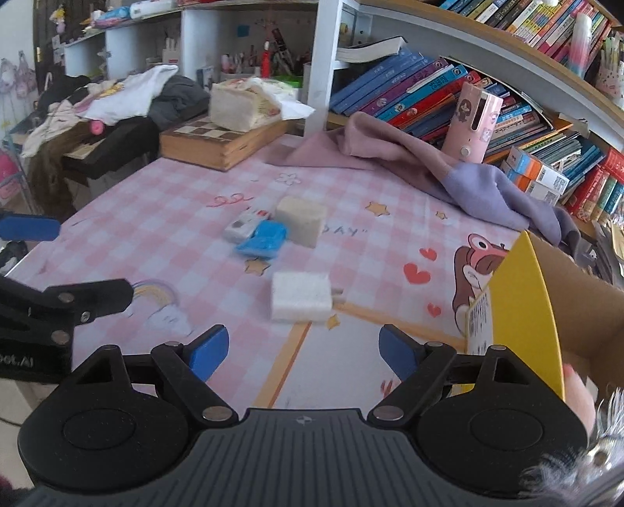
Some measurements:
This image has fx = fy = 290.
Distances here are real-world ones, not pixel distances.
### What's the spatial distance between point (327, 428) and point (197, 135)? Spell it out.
forty-eight centimetres

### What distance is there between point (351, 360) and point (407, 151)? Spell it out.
thirty-six centimetres

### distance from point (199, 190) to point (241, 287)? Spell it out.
nineteen centimetres

